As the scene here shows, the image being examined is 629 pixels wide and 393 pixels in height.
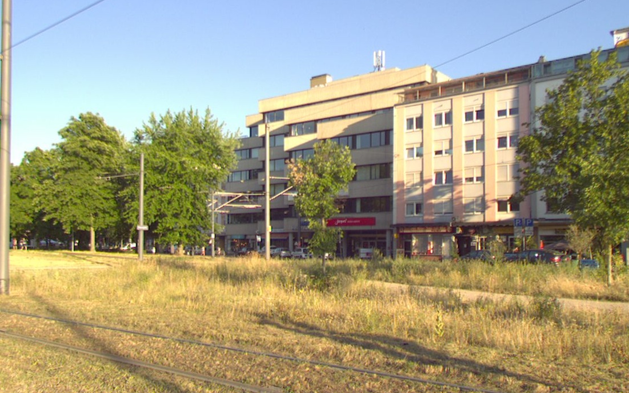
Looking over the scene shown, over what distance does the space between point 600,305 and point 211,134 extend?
5200 centimetres

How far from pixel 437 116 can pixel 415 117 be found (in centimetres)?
244

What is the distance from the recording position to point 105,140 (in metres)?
65.7

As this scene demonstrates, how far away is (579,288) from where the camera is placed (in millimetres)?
17307

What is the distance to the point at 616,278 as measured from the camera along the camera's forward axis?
1787cm

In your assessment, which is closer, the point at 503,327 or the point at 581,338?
the point at 581,338

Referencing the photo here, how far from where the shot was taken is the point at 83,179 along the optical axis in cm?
6357

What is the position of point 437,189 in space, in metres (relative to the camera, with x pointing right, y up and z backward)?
(12.46, 0.60, -58.89)

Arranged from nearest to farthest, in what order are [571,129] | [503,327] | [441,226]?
1. [503,327]
2. [571,129]
3. [441,226]

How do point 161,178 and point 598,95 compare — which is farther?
point 161,178

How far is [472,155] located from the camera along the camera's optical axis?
56822 millimetres

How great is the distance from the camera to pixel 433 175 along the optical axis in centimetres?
5953

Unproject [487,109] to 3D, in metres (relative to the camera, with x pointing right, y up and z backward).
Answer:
(16.47, 8.06, -56.13)

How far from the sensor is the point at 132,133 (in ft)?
205

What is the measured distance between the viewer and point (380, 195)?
69472 millimetres

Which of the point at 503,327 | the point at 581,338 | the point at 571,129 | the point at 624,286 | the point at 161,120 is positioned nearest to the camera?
the point at 581,338

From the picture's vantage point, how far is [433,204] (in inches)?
2321

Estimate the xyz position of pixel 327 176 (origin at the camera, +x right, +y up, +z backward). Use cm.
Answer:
(36, 58, -1709)

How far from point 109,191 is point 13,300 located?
56.3 metres

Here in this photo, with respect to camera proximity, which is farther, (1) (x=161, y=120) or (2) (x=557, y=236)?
(1) (x=161, y=120)

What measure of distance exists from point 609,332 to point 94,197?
61.4 metres

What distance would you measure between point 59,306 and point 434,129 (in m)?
50.3

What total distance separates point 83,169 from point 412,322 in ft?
195
